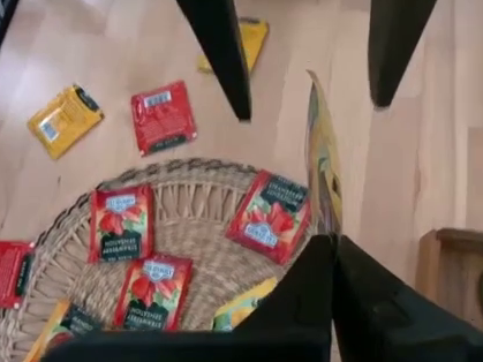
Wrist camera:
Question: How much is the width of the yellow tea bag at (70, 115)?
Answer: About 7.4 centimetres

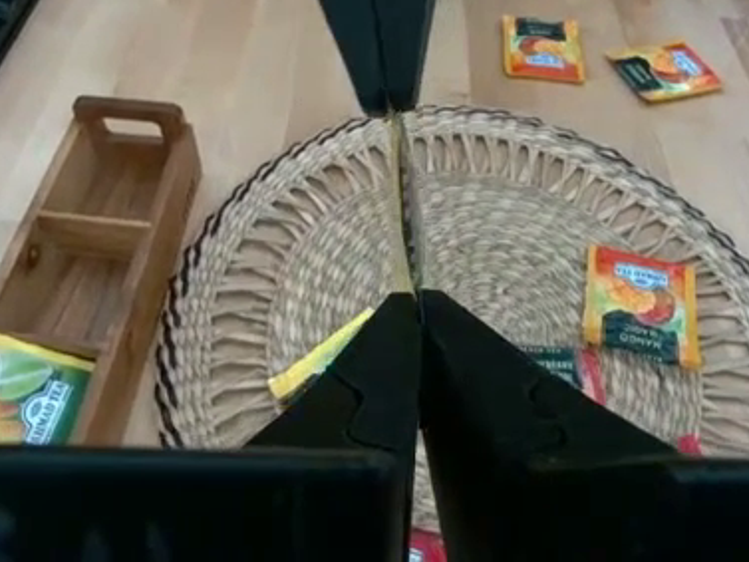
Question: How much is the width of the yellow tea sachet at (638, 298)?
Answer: About 6.5 centimetres

